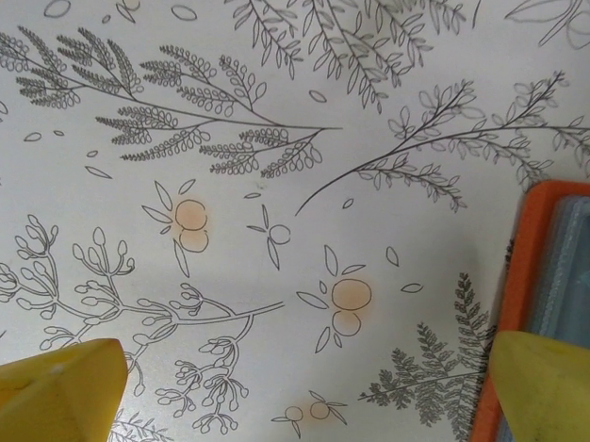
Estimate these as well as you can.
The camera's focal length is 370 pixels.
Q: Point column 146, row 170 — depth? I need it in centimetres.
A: 11.8
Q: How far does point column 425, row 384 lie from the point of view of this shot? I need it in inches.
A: 4.8
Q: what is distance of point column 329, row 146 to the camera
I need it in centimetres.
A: 11.3
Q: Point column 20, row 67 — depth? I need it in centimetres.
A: 11.6
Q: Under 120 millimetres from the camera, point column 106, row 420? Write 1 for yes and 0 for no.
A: 1
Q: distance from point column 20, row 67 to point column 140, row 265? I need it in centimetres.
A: 7.3
